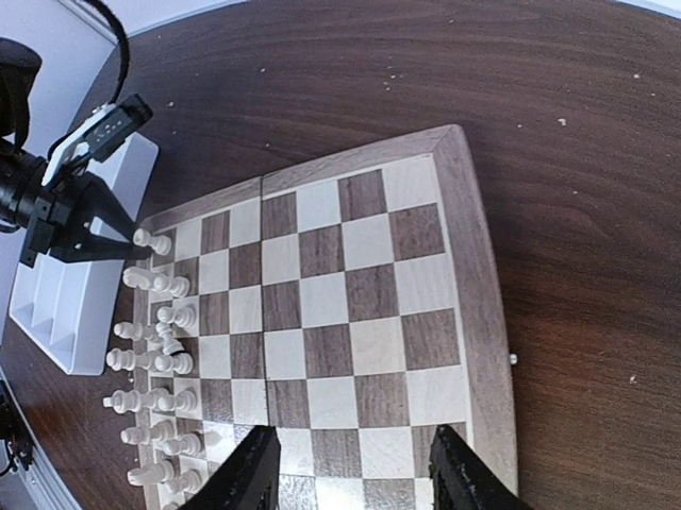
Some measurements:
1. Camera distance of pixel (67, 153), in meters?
0.205 m
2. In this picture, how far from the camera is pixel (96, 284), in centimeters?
30.4 cm
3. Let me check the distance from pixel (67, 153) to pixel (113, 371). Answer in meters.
0.225 m
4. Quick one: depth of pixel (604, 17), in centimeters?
21.0 cm
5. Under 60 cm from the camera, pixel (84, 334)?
Yes
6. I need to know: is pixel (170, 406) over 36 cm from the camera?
No
